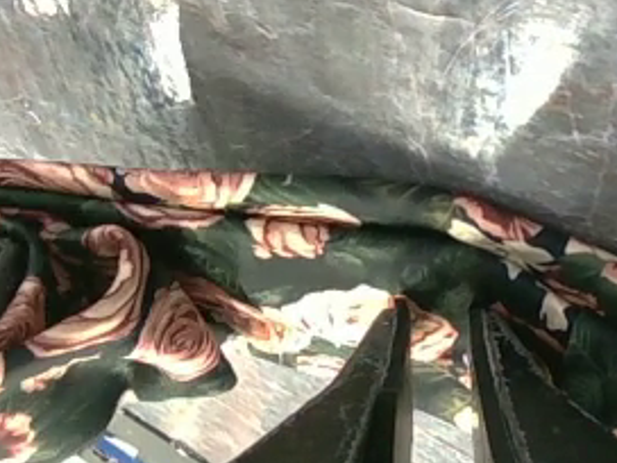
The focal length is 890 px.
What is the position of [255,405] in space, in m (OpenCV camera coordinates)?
(-0.014, 0.050, 0.265)

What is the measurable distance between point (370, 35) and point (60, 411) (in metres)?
0.081

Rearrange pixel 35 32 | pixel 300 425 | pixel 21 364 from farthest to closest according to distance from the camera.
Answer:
pixel 35 32, pixel 21 364, pixel 300 425

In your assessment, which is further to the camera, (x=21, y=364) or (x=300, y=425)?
(x=21, y=364)

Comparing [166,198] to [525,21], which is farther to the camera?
[166,198]

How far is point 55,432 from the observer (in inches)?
6.15

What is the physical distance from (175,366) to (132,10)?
6.0cm

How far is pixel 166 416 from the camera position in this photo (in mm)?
338

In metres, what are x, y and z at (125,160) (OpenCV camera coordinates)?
(-0.038, -0.015, 0.196)

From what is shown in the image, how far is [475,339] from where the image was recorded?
131 mm

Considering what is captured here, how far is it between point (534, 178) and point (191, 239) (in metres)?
0.064

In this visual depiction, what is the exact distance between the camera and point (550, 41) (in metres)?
0.099

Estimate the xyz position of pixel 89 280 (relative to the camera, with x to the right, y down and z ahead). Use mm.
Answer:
(-37, 8, 163)

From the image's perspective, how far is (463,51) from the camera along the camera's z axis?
0.109 m

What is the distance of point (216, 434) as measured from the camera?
31.4 centimetres

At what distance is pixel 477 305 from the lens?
0.137 metres

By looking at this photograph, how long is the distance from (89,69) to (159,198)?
0.035 m

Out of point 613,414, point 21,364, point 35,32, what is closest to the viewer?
point 613,414

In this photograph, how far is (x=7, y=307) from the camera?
0.150 m

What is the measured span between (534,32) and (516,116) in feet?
0.048

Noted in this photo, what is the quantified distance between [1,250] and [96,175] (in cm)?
2.0

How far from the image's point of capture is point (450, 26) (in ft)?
0.354

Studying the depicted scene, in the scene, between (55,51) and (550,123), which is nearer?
(550,123)
